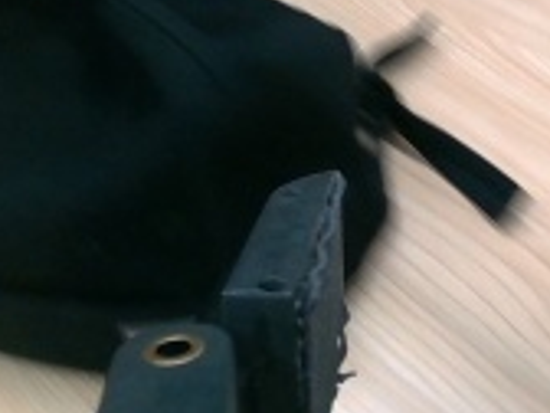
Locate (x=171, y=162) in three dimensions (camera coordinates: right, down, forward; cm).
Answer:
(-2.9, -1.3, 21.7)

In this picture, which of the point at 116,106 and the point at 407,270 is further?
the point at 407,270

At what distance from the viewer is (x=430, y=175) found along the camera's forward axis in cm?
28.4

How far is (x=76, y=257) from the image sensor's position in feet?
0.741

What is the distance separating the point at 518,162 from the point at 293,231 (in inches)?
8.74

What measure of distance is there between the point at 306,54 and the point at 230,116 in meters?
0.035

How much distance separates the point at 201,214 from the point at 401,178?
0.321 feet

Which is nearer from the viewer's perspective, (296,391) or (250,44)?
(296,391)

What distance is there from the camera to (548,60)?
33.5cm

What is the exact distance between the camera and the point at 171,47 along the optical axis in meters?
0.223

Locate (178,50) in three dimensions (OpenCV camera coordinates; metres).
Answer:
(-0.028, -0.047, 0.222)

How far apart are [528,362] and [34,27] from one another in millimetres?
199

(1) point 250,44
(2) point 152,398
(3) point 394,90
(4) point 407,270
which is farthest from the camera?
(3) point 394,90

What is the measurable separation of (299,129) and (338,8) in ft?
0.618

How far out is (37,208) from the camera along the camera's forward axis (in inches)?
8.91

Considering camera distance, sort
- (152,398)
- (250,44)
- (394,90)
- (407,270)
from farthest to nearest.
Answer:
1. (394,90)
2. (407,270)
3. (250,44)
4. (152,398)

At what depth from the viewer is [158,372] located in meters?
0.069

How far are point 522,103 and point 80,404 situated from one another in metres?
0.217

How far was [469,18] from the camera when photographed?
0.371 meters

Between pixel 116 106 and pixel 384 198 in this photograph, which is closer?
pixel 116 106

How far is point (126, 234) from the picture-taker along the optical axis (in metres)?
0.222

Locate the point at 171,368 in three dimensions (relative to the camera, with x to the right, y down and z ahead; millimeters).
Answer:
(-9, 15, 69)

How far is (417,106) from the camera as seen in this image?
319 mm
